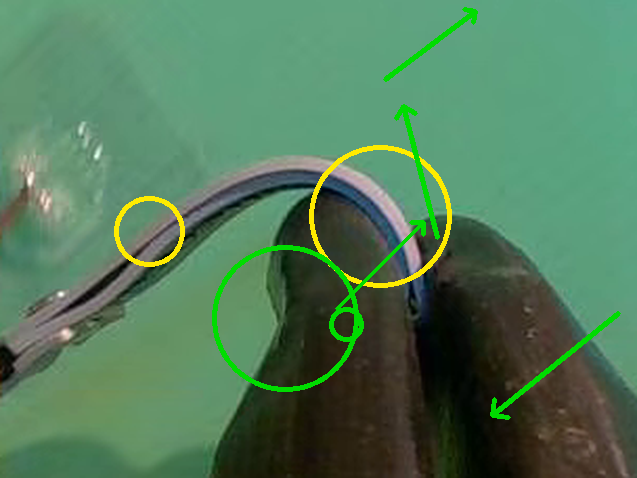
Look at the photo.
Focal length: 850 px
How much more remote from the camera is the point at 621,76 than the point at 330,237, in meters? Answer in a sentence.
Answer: My estimate is 0.025 m.
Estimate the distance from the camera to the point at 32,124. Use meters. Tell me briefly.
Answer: Approximately 0.158 m.
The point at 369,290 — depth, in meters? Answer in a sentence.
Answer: The depth is 0.079 m.
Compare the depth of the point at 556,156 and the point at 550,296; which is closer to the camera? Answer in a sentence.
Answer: The point at 550,296 is in front.
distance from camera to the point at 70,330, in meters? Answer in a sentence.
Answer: Its depth is about 0.128 m.
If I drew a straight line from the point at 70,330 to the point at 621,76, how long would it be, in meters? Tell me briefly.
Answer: roughly 0.088 m
